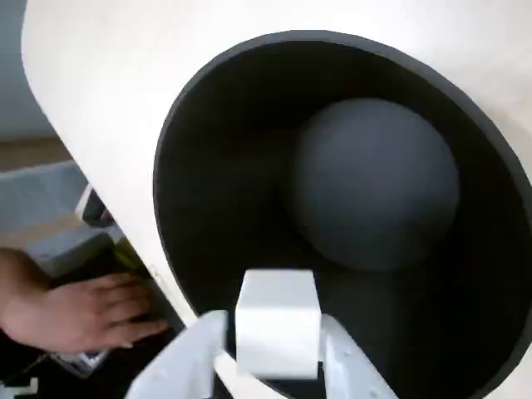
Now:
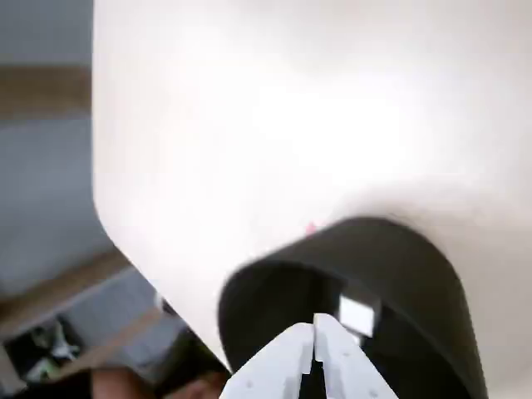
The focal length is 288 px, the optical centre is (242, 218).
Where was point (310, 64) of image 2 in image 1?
out of view
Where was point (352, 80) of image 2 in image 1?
out of view
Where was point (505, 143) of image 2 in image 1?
out of view
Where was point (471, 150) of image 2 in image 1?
out of view
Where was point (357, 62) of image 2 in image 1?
out of view
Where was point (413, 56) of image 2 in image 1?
out of view
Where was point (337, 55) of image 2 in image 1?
out of view
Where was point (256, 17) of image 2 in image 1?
out of view
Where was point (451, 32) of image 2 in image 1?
out of view
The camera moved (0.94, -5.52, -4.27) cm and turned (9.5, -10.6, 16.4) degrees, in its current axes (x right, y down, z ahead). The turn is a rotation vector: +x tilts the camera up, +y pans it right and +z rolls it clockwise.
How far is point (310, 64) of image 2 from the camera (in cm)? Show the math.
Match in image 1: out of view, so can't triangulate
Estimated depth ≈ 19.1 cm
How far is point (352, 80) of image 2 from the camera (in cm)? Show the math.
Match in image 1: out of view, so can't triangulate
Estimated depth ≈ 18.0 cm
